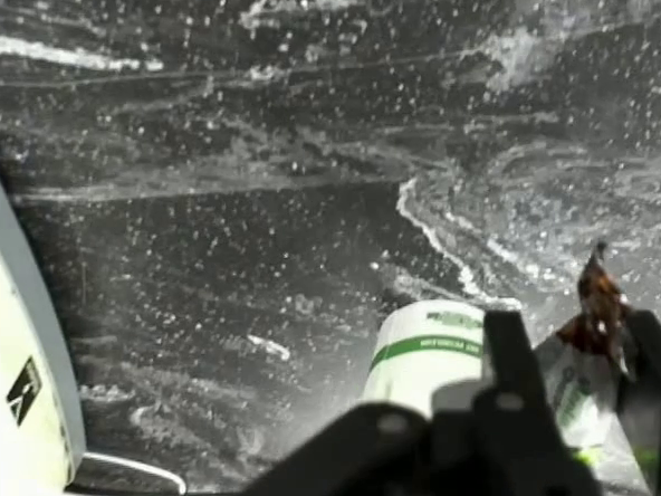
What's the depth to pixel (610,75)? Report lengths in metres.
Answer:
0.282
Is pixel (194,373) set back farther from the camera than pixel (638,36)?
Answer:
yep
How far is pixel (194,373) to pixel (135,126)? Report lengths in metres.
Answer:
0.161
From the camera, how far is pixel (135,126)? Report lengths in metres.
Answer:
0.330
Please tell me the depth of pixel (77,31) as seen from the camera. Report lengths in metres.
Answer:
0.303
